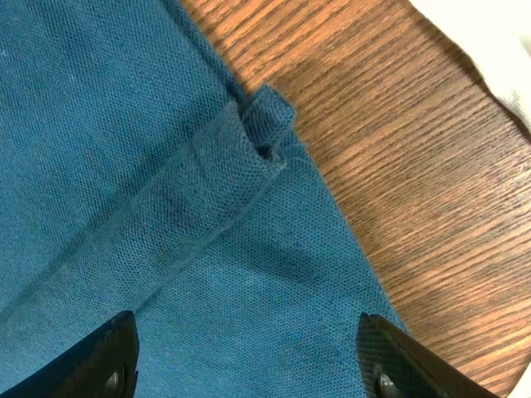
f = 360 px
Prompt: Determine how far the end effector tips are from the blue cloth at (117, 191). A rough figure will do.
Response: 7 centimetres

